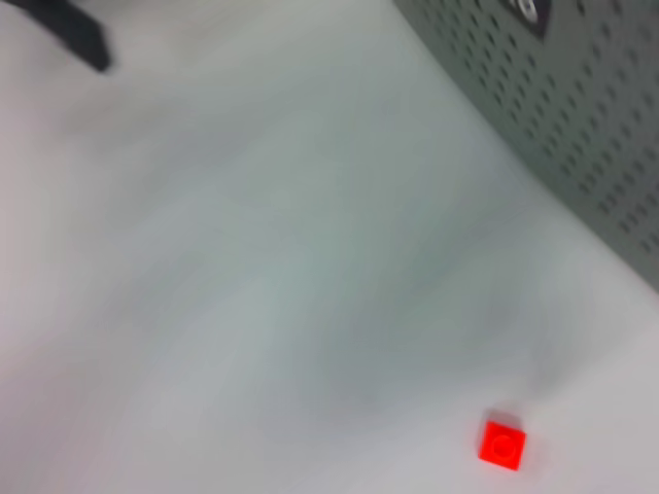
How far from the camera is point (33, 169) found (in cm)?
31.2

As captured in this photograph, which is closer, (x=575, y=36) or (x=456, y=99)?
(x=575, y=36)

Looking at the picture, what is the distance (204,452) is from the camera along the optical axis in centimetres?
26.5

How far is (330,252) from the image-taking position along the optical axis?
0.279 metres

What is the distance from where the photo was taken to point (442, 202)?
0.278m

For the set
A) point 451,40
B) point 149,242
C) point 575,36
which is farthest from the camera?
point 149,242

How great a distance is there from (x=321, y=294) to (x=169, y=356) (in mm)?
73

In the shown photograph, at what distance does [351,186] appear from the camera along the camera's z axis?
28.6 cm

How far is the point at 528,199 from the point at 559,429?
9.6cm

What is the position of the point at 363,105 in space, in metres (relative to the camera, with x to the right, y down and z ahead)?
(0.013, -0.068, 0.295)

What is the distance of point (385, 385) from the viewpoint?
10.30 inches

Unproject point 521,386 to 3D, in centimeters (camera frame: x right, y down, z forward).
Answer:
(7.5, 5.5, 25.4)

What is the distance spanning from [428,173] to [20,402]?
0.692 feet

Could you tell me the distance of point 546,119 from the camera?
22.4 centimetres

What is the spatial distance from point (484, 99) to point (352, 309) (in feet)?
0.342

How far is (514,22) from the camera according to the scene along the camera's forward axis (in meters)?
0.198

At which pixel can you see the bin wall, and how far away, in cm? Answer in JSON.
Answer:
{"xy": [577, 114], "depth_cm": 20.2}
